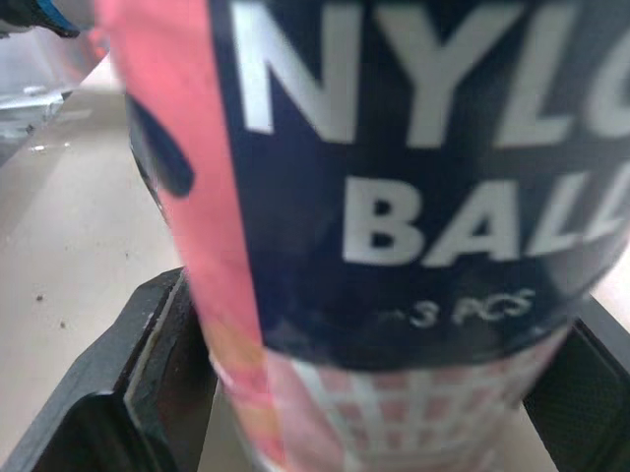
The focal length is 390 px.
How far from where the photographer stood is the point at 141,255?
0.410 feet

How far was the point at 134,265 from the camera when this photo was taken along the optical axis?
4.77 inches

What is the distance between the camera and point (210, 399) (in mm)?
73

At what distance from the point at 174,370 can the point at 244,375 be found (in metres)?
0.012

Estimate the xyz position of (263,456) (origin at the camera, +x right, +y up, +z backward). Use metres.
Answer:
(-0.010, -0.041, -0.070)

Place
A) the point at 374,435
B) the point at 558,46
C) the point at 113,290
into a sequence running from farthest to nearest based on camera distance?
the point at 113,290 > the point at 374,435 > the point at 558,46

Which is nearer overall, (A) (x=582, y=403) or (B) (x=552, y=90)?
(B) (x=552, y=90)

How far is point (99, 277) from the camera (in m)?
0.117

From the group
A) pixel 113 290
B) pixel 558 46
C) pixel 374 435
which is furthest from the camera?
pixel 113 290

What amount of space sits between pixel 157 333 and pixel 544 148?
0.059 m

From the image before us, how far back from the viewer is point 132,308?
0.065 meters

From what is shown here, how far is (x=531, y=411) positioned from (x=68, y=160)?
0.675 feet

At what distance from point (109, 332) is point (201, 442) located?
0.026 m

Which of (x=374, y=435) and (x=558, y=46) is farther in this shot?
(x=374, y=435)

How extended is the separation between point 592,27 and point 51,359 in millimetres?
120

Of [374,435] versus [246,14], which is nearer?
[246,14]

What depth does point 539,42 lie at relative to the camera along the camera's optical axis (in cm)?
3.3

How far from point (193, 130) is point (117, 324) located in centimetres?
3.9

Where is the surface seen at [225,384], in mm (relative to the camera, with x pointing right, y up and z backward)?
(-16, -26, -67)

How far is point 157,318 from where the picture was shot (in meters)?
0.064

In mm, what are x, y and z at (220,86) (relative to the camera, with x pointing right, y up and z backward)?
(-9, 14, -37)

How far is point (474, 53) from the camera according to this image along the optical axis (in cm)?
3.3

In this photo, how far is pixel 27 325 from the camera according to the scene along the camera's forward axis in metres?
0.103
